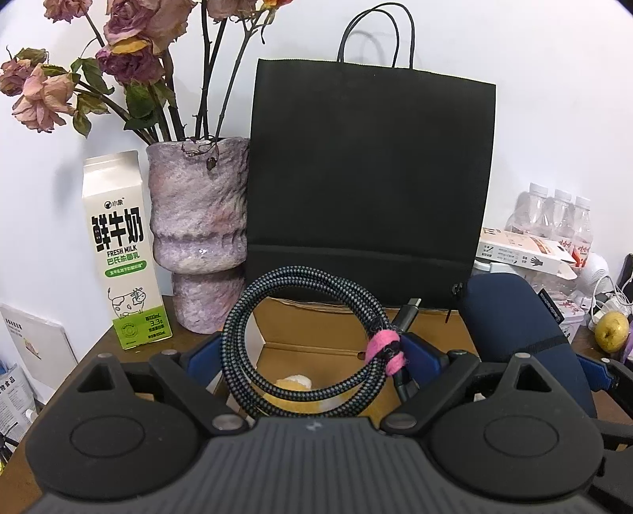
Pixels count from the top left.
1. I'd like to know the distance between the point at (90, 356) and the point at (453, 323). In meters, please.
approx. 0.453 meters
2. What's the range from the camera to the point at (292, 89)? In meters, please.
approx. 0.255 meters
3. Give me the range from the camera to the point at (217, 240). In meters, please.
approx. 0.308 meters
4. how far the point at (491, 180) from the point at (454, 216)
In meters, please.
approx. 0.170 meters
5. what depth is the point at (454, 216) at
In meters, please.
approx. 0.282 meters
